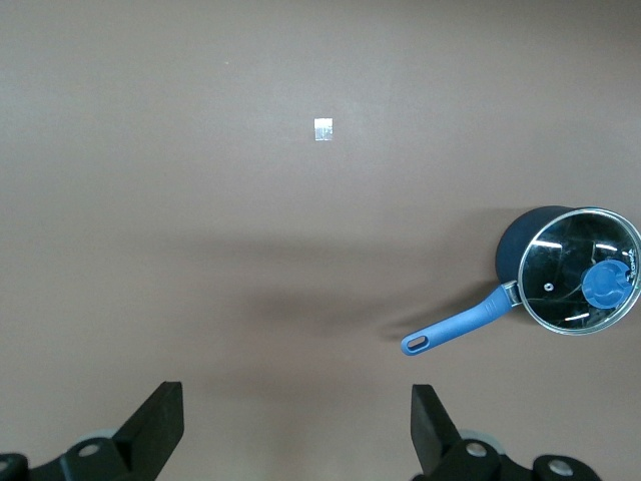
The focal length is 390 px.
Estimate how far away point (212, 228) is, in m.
0.572
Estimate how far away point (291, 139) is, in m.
0.551
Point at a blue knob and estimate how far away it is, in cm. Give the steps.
Location: (606, 288)
Edges: (603, 262), (610, 308)
Apparent size = sqrt((610 - 603)^2 + (308 - 262)^2) = 47 px
Physical size ≈ 5.7 cm
Distance = focal length * physical size / apparent size = 390 * 5.7 / 47 = 47.3 cm
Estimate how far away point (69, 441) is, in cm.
63.7
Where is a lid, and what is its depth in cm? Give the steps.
Location: (579, 286)
Edges: (579, 209), (579, 333)
Apparent size = 333 - 209 = 124 px
Physical size ≈ 16.7 cm
Distance = focal length * physical size / apparent size = 390 * 16.7 / 124 = 52.5 cm
